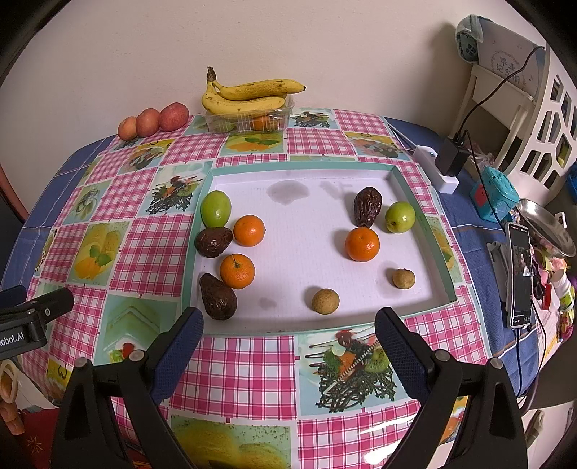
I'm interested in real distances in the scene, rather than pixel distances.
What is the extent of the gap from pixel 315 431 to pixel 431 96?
2.457 feet

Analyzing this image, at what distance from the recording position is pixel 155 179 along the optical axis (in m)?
0.33

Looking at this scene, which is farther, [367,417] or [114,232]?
[114,232]

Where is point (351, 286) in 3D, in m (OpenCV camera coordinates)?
(0.069, 0.041, 0.230)

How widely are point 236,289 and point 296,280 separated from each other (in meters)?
0.06

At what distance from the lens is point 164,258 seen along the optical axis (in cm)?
24.9

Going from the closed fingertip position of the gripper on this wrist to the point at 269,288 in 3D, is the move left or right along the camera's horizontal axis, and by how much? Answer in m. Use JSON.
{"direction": "left", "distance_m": 0.020}

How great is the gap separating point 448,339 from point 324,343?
0.493ft

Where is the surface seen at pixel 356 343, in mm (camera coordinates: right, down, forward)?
(69, 95, 198)

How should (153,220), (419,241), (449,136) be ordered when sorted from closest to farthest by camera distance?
(419,241) → (153,220) → (449,136)

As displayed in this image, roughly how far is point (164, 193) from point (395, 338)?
36.2 centimetres

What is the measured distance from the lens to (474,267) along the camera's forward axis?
0.24 m

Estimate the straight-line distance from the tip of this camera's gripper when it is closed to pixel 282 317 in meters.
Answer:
0.09

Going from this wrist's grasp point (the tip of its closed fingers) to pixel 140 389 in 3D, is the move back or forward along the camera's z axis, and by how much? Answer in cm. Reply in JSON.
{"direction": "back", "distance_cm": 8.2}

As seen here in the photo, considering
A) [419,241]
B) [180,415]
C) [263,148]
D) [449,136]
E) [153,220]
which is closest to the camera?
[180,415]

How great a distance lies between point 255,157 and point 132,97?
48.8 cm

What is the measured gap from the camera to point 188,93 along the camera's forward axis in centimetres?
43.7

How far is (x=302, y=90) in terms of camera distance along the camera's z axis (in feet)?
1.21

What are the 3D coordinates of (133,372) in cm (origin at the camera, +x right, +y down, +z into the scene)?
(-5.4, 4.3, 5.4)

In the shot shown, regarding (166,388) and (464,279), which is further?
(464,279)

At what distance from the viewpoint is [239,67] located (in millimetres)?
394

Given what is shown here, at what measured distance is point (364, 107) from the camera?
0.48m

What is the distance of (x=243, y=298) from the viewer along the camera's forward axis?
0.728 ft

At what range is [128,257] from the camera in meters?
0.25

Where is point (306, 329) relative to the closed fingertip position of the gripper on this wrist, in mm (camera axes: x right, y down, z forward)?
(18, 43, 77)

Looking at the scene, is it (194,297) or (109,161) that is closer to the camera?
(194,297)

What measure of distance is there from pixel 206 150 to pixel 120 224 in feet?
0.66
